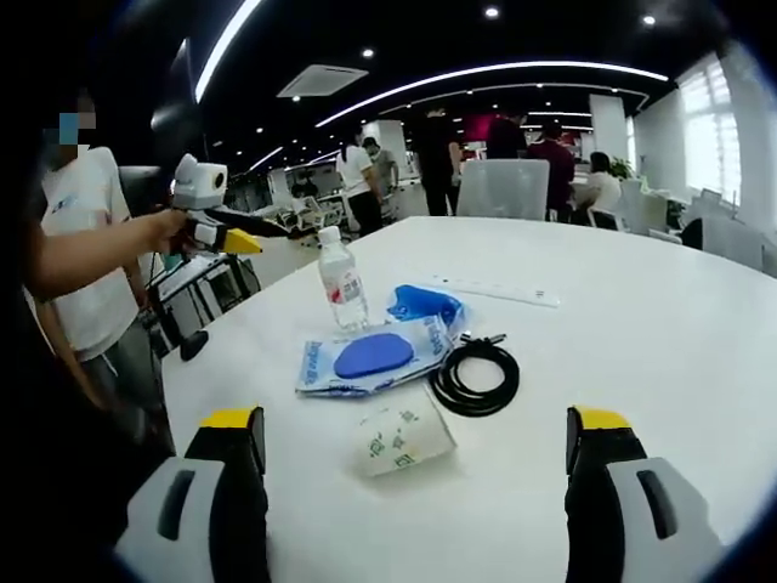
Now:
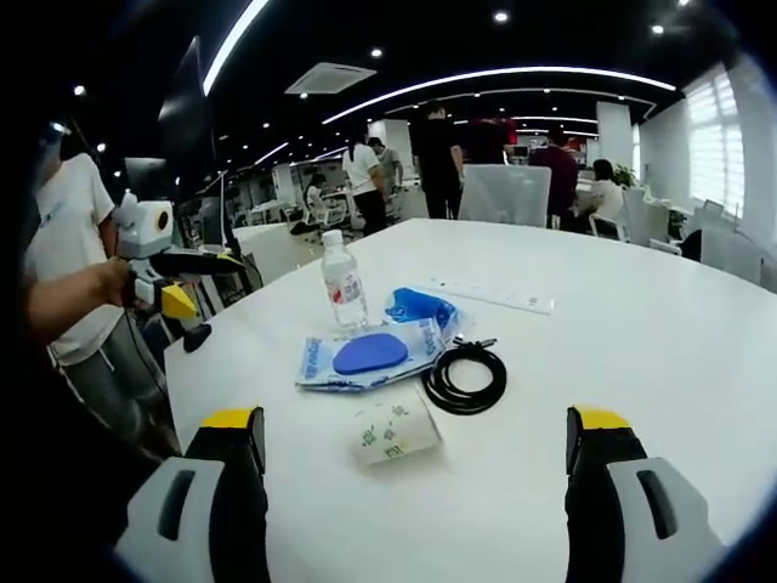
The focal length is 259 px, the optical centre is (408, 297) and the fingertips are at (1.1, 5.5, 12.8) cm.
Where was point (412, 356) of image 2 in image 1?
[418, 356]
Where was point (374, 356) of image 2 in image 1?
[377, 358]
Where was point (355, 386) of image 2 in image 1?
[358, 391]
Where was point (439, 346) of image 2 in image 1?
[446, 344]
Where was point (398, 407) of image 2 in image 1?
[407, 412]
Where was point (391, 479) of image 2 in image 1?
[401, 488]
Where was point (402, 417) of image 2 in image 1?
[411, 423]
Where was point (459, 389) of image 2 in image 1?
[470, 389]
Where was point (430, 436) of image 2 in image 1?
[443, 442]
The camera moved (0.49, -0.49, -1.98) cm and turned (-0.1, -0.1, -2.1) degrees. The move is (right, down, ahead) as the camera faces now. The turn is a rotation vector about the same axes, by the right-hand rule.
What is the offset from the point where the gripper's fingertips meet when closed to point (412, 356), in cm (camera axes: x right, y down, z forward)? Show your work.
In image 1: (418, 356)
Lens distortion: small
With the camera's turn undone = (418, 356) rotated by (0.1, 0.1, 2.1) degrees = (416, 356)
Parallax in x = 416 - 412 = 4 px, too small to triangulate
Depth by eye: about 36.9 cm
Right of the camera: about 0.5 cm
Down from the camera: about 8.6 cm
From the fingertips = (right, down, depth) - fingertips = (0.5, 8.6, 36.9) - (1.1, 5.5, 12.8) = (-0.6, 3.1, 24.1) cm
Would closing now pinch that exact spot? no
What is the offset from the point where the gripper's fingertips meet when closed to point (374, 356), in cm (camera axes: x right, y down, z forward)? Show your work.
In image 1: (377, 358)
Lens distortion: small
With the camera's turn undone = (377, 358) rotated by (0.1, 0.1, 2.1) degrees = (375, 356)
Parallax in x = 375 - 374 = 1 px, too small to triangulate
Depth by eye: about 37.8 cm
Right of the camera: about -5.1 cm
Down from the camera: about 8.9 cm
From the fingertips = (right, down, depth) - fingertips = (-5.1, 8.9, 37.8) - (1.1, 5.5, 12.8) = (-6.2, 3.4, 25.0) cm
Would closing now pinch that exact spot? no
